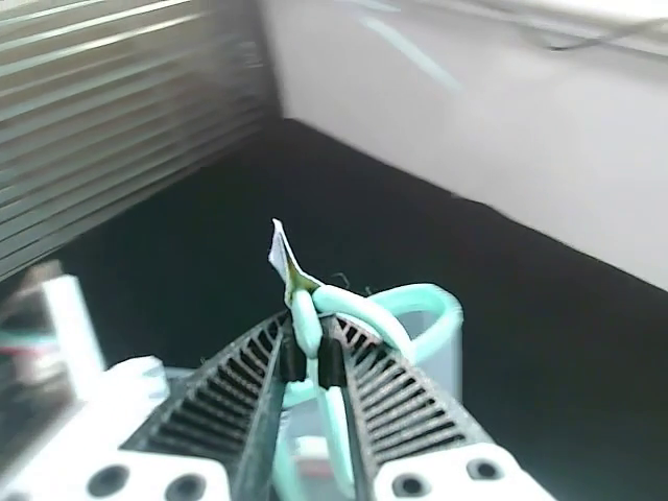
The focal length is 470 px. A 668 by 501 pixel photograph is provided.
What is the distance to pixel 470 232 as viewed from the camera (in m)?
0.62

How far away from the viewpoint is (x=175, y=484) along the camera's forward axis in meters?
0.07

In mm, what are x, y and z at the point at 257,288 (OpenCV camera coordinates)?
(-92, 55, 592)

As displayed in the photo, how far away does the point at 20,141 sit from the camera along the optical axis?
0.59 metres

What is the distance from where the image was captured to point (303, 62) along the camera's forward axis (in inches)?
29.99

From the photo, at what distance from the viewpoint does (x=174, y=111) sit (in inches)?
28.39

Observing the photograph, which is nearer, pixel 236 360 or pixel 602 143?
pixel 236 360

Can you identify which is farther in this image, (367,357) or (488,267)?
(488,267)

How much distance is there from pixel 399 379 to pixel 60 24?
63.7 centimetres

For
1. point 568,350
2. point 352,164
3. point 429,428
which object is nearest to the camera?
point 429,428

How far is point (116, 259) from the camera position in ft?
2.19

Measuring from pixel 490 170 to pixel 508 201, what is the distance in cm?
4.8

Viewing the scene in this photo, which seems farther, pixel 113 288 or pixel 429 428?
pixel 113 288

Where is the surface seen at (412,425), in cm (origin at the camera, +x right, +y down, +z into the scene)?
(1.5, 3.4, 8.9)

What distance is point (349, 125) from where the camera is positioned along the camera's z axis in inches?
30.37

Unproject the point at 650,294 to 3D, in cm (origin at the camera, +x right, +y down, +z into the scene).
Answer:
(34.4, 5.4, 51.0)

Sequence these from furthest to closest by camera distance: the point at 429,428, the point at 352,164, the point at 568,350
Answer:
the point at 352,164
the point at 568,350
the point at 429,428

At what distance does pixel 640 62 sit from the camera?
16.03 inches

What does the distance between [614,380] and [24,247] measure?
0.73m

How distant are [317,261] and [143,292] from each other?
227mm

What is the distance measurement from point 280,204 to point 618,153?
43.8cm

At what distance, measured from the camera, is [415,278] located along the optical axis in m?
0.57

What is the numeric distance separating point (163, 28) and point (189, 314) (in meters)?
0.39
